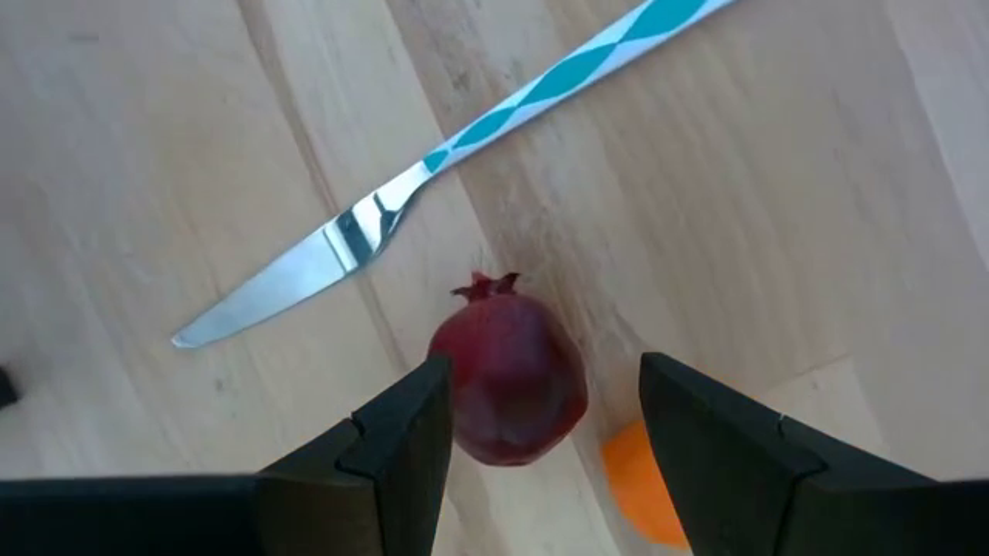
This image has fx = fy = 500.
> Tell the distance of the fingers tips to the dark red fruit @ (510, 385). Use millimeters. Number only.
19
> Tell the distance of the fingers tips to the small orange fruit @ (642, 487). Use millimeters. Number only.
66
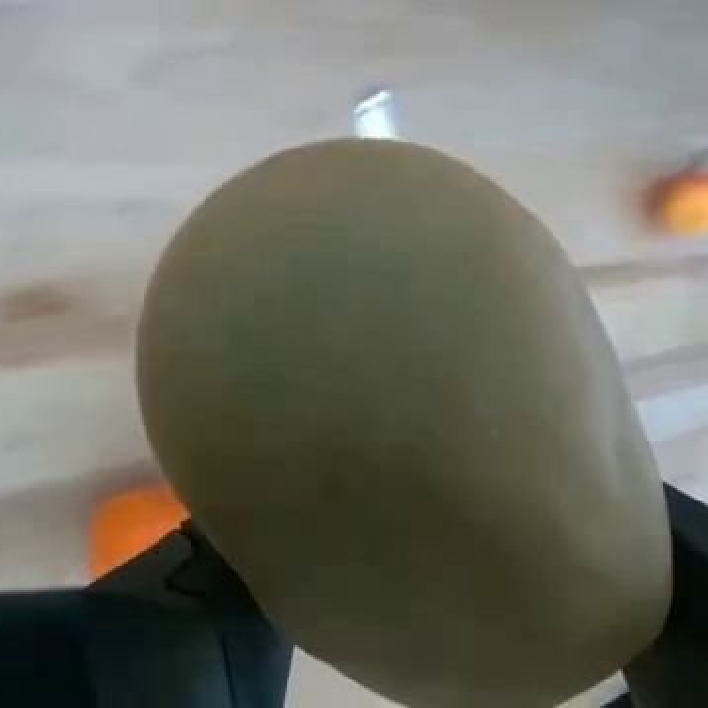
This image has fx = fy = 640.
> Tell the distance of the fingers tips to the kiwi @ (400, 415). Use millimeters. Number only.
54
